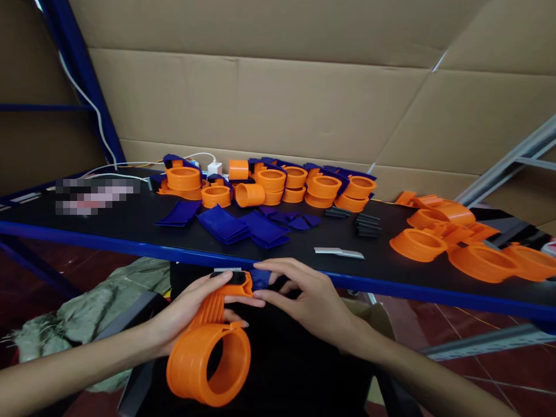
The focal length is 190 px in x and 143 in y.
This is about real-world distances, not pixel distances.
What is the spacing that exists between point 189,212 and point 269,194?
0.20 meters

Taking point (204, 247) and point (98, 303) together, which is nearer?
point (204, 247)

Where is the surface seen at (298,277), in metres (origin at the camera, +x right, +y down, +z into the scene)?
(0.023, 0.113, 0.240)

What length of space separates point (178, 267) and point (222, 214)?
251 mm

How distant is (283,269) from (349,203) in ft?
1.22

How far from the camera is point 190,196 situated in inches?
18.12

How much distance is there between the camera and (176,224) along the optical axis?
341mm

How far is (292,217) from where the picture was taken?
1.458ft

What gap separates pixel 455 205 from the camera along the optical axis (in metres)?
0.55

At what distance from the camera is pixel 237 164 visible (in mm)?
442

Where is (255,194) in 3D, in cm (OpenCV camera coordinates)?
(-5.3, -4.2, 42.0)

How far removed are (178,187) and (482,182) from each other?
838mm

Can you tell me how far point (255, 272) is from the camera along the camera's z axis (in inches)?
11.12

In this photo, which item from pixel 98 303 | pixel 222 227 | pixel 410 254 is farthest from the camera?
pixel 98 303

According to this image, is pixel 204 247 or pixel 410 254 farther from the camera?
pixel 410 254

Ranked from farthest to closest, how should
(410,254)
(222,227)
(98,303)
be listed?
(98,303) → (410,254) → (222,227)

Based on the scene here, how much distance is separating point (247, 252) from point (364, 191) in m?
0.38

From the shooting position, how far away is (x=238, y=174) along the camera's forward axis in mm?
443

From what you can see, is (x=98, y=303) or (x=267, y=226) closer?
(x=267, y=226)

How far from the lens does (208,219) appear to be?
382 mm

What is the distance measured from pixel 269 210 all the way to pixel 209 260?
200 mm

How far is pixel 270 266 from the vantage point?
26.1 centimetres

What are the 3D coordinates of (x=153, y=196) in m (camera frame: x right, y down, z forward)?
(-0.338, -0.044, 0.461)
